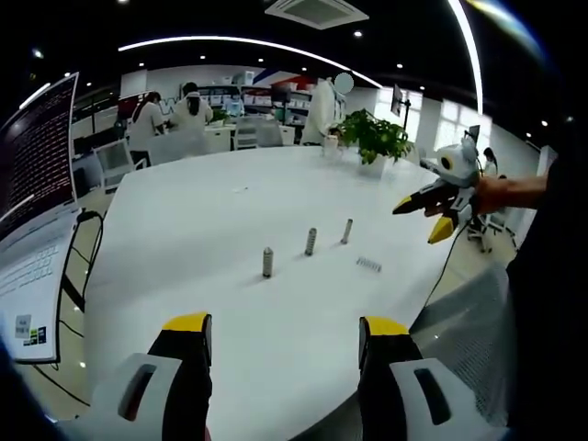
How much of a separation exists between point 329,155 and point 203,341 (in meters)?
1.166

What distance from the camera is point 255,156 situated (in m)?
1.018

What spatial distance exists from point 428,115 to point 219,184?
19.476 feet

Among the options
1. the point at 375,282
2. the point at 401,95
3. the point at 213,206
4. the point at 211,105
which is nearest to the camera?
the point at 375,282

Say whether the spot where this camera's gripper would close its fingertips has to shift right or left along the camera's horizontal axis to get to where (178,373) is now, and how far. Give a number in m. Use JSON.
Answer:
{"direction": "left", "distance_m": 0.044}

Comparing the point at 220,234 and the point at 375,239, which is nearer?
the point at 220,234

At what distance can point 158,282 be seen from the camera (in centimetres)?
27.5

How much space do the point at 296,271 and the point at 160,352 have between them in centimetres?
29.3

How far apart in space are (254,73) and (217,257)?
626.8 cm

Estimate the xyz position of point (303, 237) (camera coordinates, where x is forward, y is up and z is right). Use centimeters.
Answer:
(42.6, -1.8, 3.2)

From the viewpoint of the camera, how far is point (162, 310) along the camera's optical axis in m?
0.233

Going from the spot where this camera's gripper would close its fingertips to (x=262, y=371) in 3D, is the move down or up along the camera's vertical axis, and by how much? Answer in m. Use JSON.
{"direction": "down", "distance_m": 0.114}

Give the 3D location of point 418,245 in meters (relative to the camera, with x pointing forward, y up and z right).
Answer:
(0.435, -0.044, 0.344)

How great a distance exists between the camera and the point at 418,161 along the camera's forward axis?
2.735 metres

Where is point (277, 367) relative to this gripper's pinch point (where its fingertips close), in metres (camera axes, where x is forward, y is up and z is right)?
(0.079, -0.112, -0.017)

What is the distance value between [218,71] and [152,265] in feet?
20.034

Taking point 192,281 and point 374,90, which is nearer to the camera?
point 192,281

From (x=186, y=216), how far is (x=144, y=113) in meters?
2.338

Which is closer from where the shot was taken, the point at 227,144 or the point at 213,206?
the point at 213,206

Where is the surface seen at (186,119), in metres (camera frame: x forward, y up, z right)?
(1.871, 1.346, -1.268)

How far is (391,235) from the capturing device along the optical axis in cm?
46.3

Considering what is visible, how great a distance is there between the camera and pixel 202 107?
6.335 ft

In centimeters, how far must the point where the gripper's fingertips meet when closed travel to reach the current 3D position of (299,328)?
15.4

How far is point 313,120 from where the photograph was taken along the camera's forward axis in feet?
5.032

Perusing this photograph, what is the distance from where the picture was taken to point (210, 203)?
20.59 inches

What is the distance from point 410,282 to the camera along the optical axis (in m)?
0.327

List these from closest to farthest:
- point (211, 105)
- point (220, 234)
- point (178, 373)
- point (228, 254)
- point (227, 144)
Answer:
point (178, 373)
point (228, 254)
point (220, 234)
point (227, 144)
point (211, 105)
